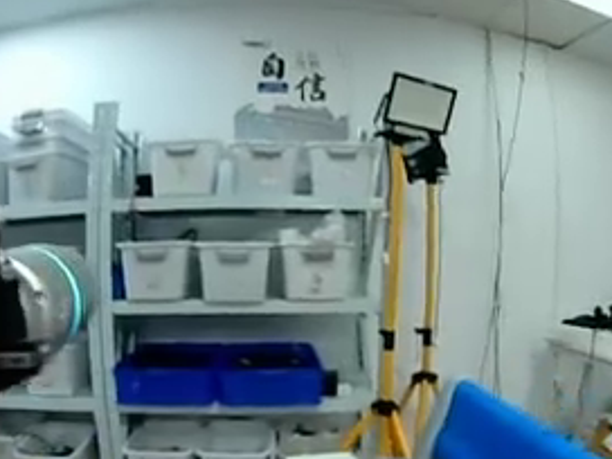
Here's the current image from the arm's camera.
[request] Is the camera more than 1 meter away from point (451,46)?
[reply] yep
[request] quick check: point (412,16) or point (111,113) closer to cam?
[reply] The nearer one is point (111,113).
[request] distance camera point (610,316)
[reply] Close to 1.99 meters.
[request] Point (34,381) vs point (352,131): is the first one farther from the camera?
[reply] nope
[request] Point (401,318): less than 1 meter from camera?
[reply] nope
